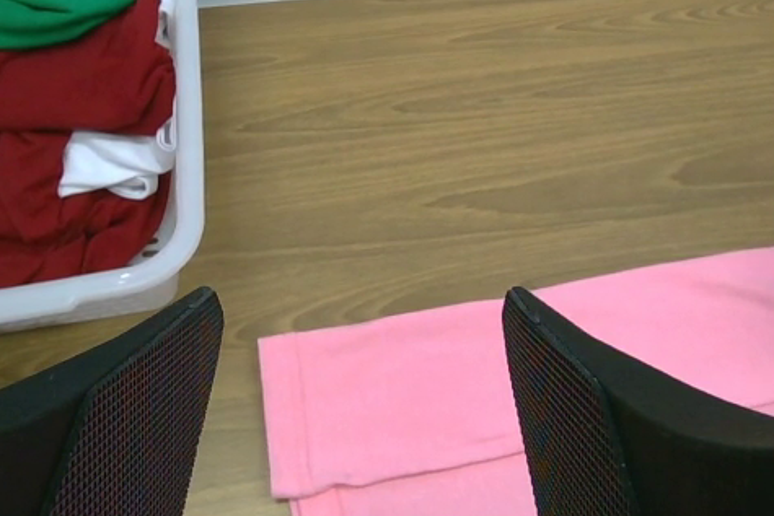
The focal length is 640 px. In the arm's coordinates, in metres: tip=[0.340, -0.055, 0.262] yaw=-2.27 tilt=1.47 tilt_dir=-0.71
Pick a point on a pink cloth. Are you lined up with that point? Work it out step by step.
Pink cloth: pixel (398, 459)
Spot straight below the gripper: (360, 505)
Gap right in the image ≈ 0.021 m
Gap up in the image ≈ 0.024 m
Image right, in the arm's axes = (cos(yaw), sin(yaw)) = (cos(-2.27), sin(-2.27)) = (-0.644, -0.765)
Image up, in the arm's axes = (-sin(yaw), cos(yaw)) = (0.765, -0.644)
Move = gap right · image right + gap up · image up = 0.021 · (-0.644, -0.765) + 0.024 · (0.765, -0.644) = (0.005, -0.032) m
Goal = tip + move = (0.340, -0.055) + (0.005, -0.032) = (0.345, -0.087) m
Length of the move = √(0.005² + (-0.032)²) = 0.032 m
Lined up (within 0.02 m)? 0.032 ≥ 0.02, so no
